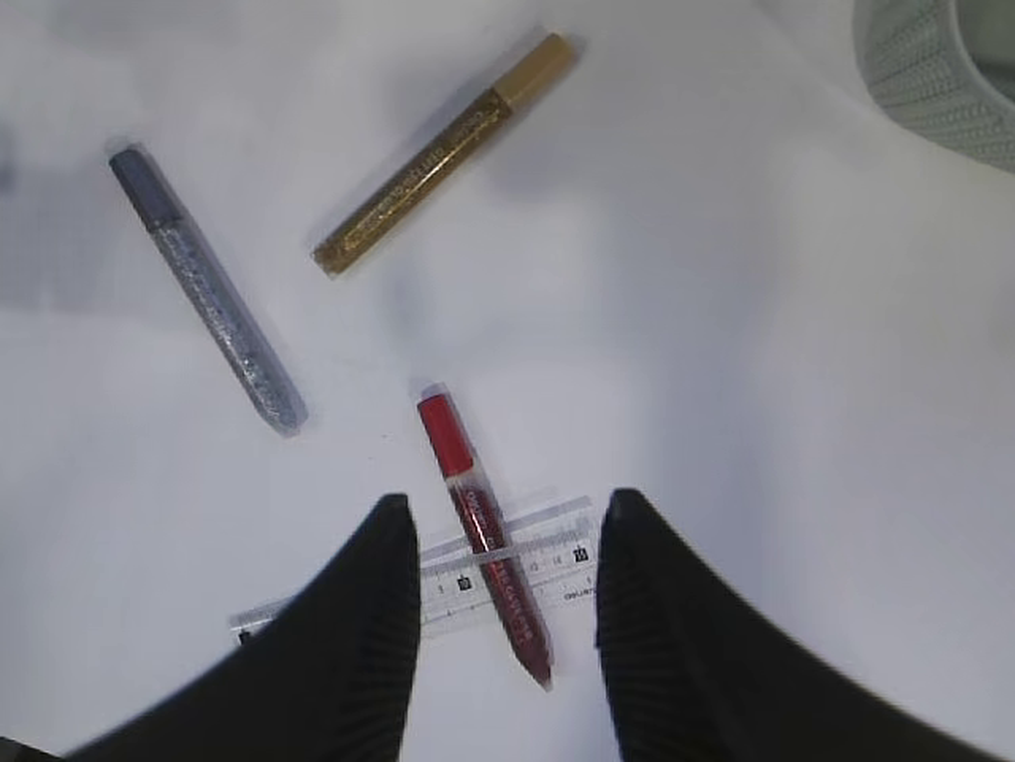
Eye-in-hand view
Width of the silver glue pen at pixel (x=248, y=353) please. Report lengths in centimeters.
1.6 cm
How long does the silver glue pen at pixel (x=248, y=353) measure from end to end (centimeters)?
13.0 cm
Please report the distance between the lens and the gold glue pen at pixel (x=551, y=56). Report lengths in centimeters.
30.3 cm
